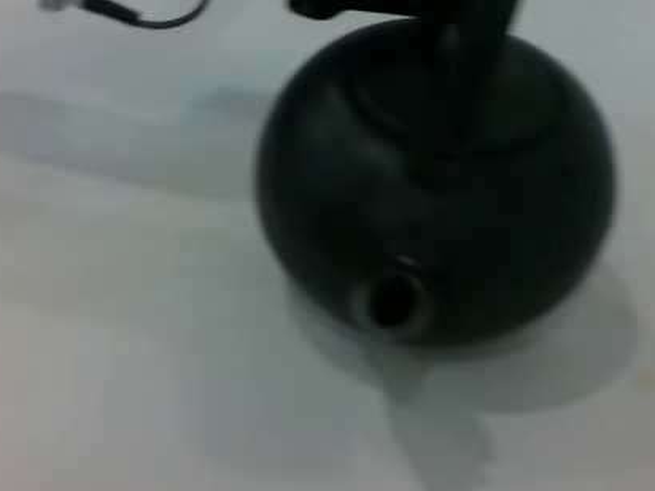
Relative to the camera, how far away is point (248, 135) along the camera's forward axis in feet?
1.49

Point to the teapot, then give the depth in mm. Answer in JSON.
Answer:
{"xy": [444, 204], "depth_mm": 291}

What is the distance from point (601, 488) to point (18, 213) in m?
0.25

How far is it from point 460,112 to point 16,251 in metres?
0.18

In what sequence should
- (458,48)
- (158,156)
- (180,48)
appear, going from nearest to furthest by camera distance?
(458,48)
(158,156)
(180,48)

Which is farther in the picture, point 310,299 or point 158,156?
point 158,156

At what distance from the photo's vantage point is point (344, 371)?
13.30 inches

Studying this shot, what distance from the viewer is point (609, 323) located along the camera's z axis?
367 millimetres

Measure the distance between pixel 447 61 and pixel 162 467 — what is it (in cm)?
15.3

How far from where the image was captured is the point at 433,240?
292mm

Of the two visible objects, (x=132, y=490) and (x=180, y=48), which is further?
(x=180, y=48)

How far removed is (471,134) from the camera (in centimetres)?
29.5

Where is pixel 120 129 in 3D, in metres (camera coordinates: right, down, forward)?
(-0.097, -0.054, 0.450)

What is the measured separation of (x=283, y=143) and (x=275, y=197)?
1.9 centimetres

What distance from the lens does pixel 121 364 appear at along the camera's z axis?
332 millimetres

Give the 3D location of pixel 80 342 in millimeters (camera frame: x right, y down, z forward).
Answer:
(-86, 34, 340)

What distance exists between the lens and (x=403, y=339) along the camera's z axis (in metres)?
0.31

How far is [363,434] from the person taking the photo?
0.32m
